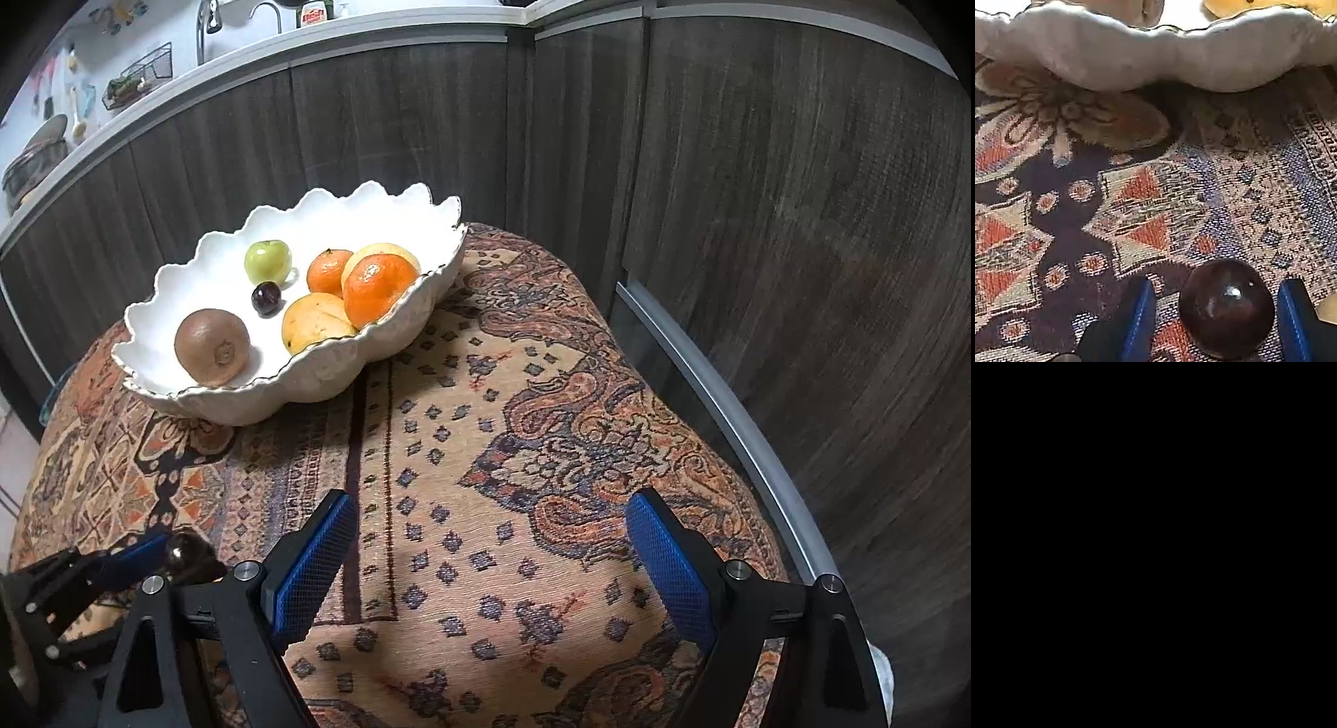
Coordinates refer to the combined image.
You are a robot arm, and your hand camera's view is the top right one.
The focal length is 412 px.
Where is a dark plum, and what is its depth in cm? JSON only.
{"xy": [1226, 310], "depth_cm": 10.6}
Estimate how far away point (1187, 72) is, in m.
0.138
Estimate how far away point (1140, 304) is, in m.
0.103
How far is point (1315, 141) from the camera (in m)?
0.170
